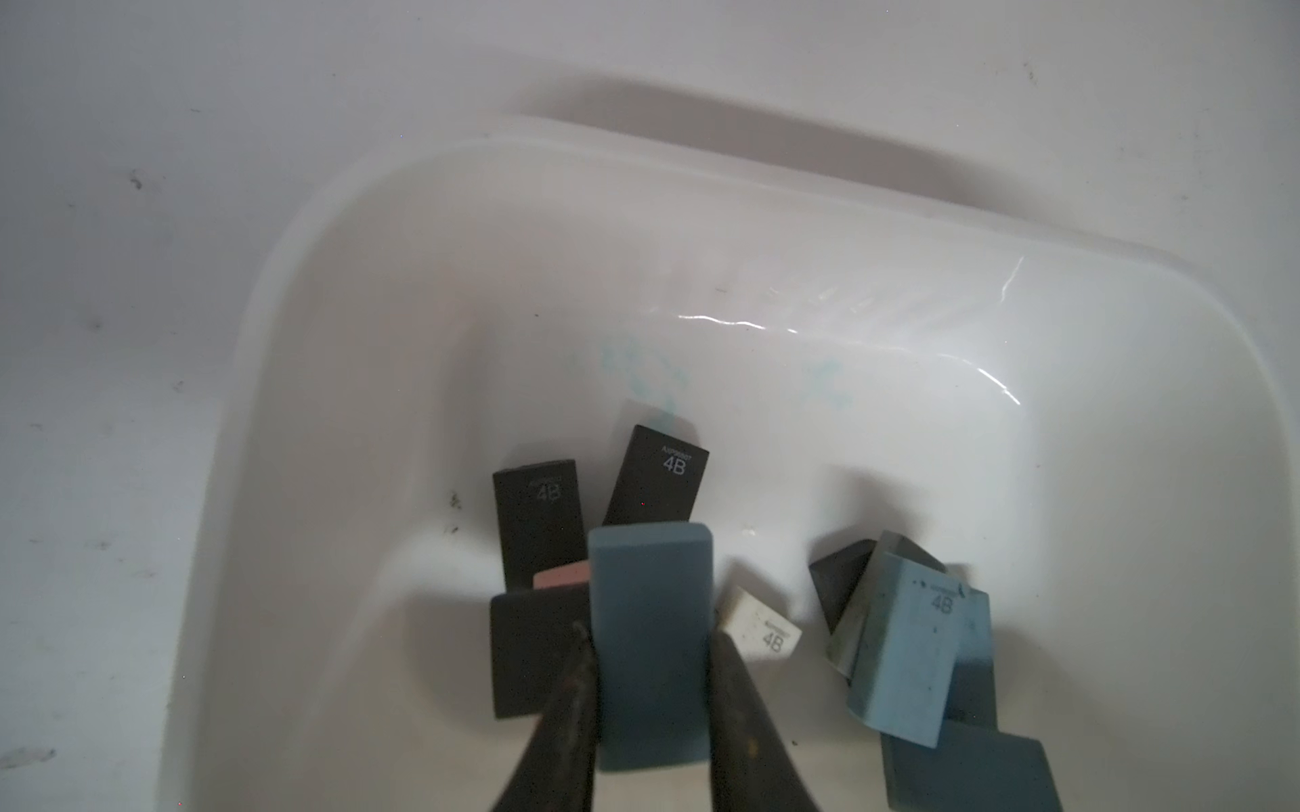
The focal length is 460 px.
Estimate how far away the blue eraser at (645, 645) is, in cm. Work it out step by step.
True size ≈ 2.2 cm
Endpoints: (595, 648), (708, 643)
Apparent size = √((708 − 595)² + (648 − 643)²) = 113 px
Depth = focal length × true size ÷ apparent size = 460 × 2.2 ÷ 113 = 9.0 cm
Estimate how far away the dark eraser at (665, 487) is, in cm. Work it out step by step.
True size ≈ 2.5 cm
Endpoints: (619, 473), (694, 497)
Apparent size = √((694 − 619)² + (497 − 473)²) = 79 px
Depth = focal length × true size ÷ apparent size = 460 × 2.5 ÷ 79 = 14.6 cm
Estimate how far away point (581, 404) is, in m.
0.151
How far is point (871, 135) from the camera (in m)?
0.182
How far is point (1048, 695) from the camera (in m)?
0.159
